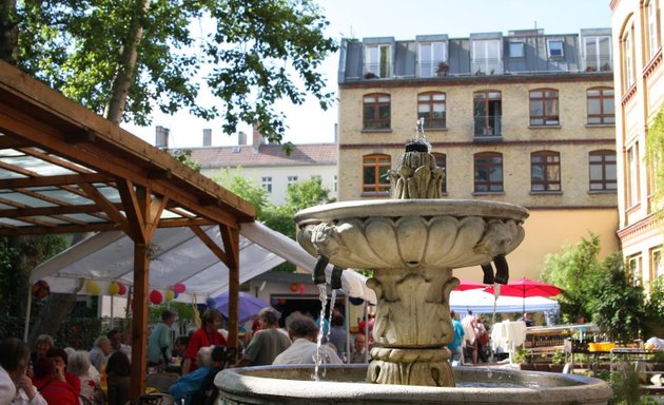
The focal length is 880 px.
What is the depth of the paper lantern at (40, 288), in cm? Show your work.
Opposite edges: (40, 279), (40, 299)
Real size ≈ 30.9 cm
Size in pixels = 299 - 279 = 20 px
Depth = focal length × real size / size in pixels = 880 × 30.9 / 20 = 1359.6 cm
